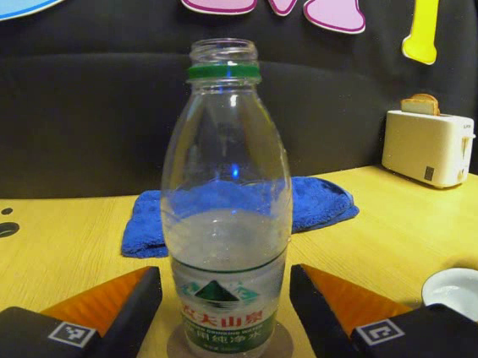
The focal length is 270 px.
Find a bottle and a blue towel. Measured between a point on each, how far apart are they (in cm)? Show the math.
Bottle: pixel (226, 182), depth ≈ 9.8 cm
Blue towel: pixel (323, 206), depth ≈ 36.3 cm
Difference in the image plane ≈ 16.3 cm
Depth difference = 36.3 - 9.8 = 26.5 cm
Total distance = √(difference in the image plane² + depth difference²) = √(16.3² + 26.5²) = 31.1 cm
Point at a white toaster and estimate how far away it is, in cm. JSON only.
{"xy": [429, 140], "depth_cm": 45.3}
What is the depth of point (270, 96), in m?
0.43
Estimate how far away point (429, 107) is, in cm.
47.8
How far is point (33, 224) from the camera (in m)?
0.32
